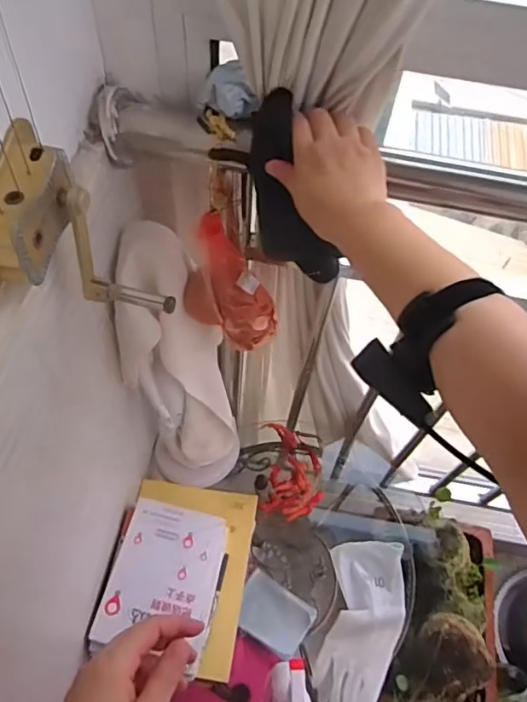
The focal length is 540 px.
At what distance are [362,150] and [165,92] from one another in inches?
8.88

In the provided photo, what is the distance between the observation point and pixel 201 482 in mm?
1014

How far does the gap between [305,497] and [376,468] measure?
1.286ft

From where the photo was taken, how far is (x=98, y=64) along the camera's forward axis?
1.775 ft

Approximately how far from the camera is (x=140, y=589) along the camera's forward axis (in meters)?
0.822

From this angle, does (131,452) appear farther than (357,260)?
Yes

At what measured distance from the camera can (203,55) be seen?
53.3cm

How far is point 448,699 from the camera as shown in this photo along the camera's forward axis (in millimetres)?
1079

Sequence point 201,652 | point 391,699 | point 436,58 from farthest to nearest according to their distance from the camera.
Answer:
point 391,699
point 201,652
point 436,58

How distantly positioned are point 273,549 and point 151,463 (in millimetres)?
591

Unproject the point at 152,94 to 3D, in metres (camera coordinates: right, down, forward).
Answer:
(-0.118, -0.271, 0.576)

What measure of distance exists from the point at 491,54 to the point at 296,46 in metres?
0.177

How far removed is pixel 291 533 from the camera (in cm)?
120.5

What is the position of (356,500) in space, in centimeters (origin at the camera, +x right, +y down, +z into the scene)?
(23.7, 37.9, 138.0)

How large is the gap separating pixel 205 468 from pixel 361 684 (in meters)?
0.423

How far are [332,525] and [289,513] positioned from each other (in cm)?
47.8

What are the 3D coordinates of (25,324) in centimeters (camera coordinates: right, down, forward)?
(-19.0, -2.1, 43.6)

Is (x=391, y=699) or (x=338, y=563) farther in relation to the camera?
(x=391, y=699)

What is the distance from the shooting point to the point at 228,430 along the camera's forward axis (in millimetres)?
922

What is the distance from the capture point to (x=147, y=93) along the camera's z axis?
1.885 feet

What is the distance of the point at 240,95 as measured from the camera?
0.522 metres

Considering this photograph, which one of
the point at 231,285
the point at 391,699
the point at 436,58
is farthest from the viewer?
the point at 391,699

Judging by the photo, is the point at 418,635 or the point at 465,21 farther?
the point at 418,635
